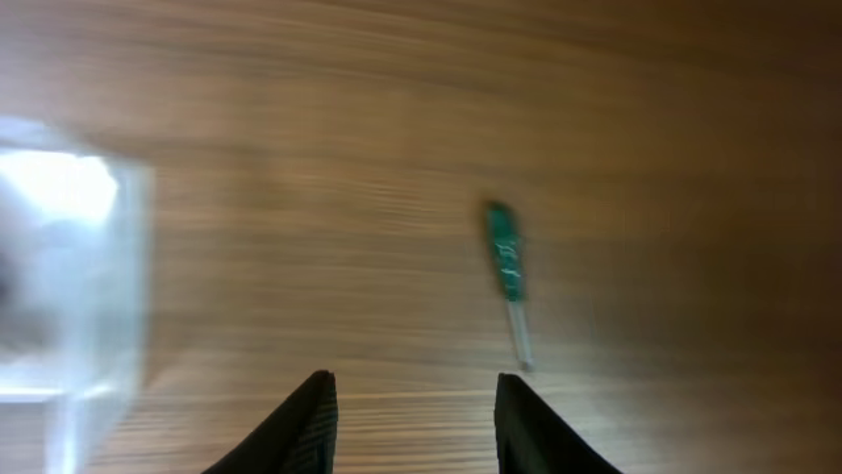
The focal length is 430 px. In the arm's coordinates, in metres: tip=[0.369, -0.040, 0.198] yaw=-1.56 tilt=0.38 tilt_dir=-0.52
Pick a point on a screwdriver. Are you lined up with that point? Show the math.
Screwdriver: at (504, 241)
Spot straight below the gripper: (359, 253)
Error right in the image ~ 0.105 m
Error up in the image ~ 0.008 m
Image right, in the arm's axes = (cos(yaw), sin(yaw)) = (cos(-1.56), sin(-1.56)) = (0.011, -1.000)
Image up, in the arm's axes = (-sin(yaw), cos(yaw)) = (1.000, 0.011)
Move = error right * image right + error up * image up = 0.105 * (0.011, -1.000) + 0.008 * (1.000, 0.011) = (0.009, -0.105) m
Goal = tip + move = (0.369, -0.040) + (0.009, -0.105) = (0.378, -0.145) m
Distance to move = sqrt(0.009**2 + (-0.105)**2) = 0.105 m
Lined up (within 0.02 m)? 0.105 >= 0.02, so no
